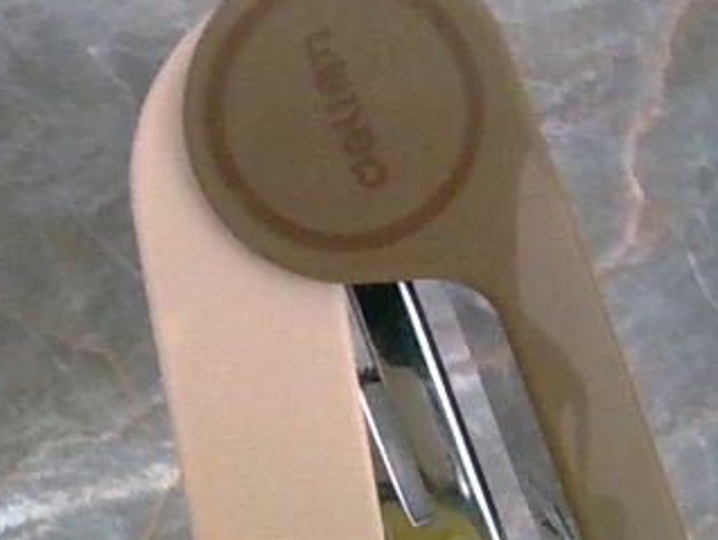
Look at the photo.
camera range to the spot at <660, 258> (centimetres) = 16.8
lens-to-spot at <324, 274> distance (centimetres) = 6.8
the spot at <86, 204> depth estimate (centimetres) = 12.8
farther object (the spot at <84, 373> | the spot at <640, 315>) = spot at <640, 315>
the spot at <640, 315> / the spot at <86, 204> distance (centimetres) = 10.2
